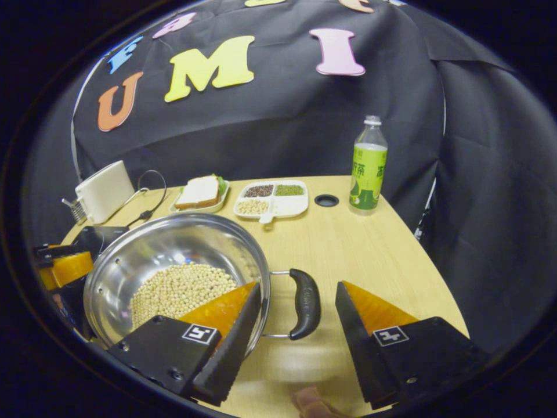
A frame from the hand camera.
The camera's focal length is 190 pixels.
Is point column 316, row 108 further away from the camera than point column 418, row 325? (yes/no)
yes
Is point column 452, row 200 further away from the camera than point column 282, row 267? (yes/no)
yes
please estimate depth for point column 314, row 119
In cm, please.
approx. 54.9 centimeters
